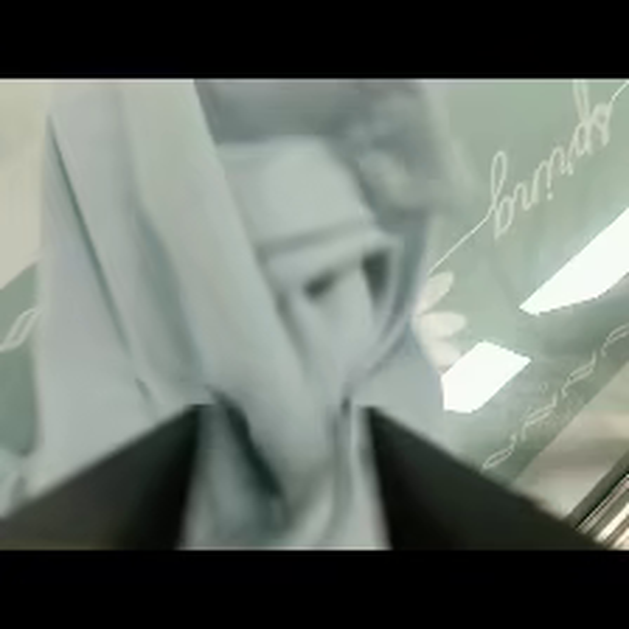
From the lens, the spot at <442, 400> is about 37 cm away.
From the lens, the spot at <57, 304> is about 29 cm away.
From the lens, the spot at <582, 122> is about 37 cm away.
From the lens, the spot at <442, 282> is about 36 cm away.
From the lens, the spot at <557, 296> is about 38 cm away.
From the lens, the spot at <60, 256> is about 29 cm away.
